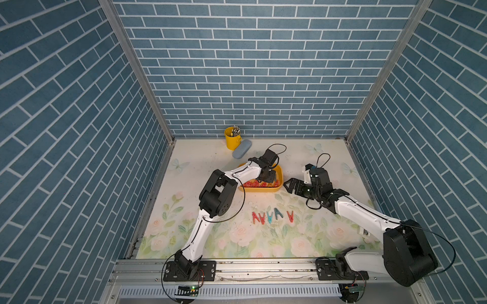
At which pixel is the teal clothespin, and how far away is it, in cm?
(277, 212), 90.6 cm
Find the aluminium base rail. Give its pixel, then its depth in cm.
(291, 281), 73.6 cm
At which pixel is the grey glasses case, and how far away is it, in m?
(241, 150), 1.122 m
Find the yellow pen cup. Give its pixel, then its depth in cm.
(233, 138), 110.4 cm
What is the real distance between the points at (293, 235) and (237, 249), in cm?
25.8
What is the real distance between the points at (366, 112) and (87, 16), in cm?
132.2
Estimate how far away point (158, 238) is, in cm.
83.8
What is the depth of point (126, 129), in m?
0.83
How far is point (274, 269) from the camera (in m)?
0.77
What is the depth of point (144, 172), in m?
0.97
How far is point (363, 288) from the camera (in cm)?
69.8
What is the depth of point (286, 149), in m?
0.92
